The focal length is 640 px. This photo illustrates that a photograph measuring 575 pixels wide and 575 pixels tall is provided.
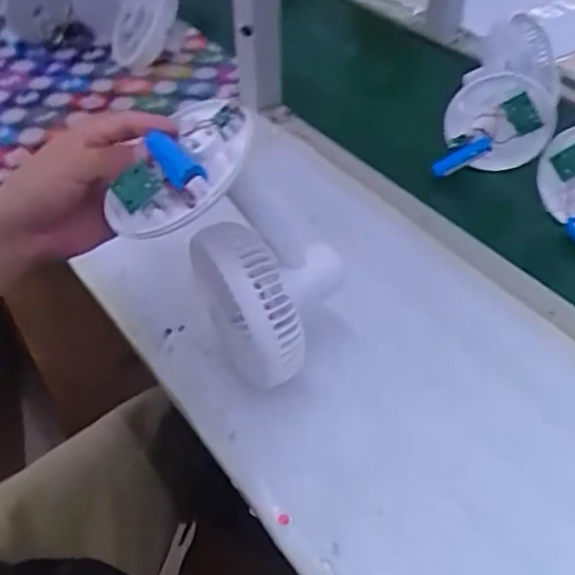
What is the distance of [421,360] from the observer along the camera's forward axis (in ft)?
1.85

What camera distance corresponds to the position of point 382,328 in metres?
0.58

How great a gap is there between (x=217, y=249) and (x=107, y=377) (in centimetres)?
88.8

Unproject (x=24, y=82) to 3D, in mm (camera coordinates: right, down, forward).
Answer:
(-386, -301, 945)

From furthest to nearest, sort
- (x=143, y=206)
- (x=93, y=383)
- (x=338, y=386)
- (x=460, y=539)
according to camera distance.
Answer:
(x=93, y=383) > (x=338, y=386) > (x=460, y=539) > (x=143, y=206)

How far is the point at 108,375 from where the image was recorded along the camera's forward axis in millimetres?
1260

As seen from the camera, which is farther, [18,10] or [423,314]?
[18,10]

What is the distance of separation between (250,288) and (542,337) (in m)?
0.28

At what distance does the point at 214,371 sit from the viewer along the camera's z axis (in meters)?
0.54

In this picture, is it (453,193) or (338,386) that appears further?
(453,193)

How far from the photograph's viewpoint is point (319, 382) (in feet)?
1.73

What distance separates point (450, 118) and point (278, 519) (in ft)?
1.68

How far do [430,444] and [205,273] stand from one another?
220mm

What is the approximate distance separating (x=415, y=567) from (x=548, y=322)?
0.860 ft

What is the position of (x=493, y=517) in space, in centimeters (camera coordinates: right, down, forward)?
(14.7, 16.3, 45.8)

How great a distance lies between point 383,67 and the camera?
1.14 metres

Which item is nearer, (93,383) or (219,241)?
(219,241)

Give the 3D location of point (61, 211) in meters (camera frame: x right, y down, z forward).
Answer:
(-0.161, -0.054, 0.456)

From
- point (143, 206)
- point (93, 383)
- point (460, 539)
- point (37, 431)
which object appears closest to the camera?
point (143, 206)

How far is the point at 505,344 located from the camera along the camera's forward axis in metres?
0.57

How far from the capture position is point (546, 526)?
1.471 ft

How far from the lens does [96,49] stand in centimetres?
102.0

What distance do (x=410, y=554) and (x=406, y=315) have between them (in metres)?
0.22
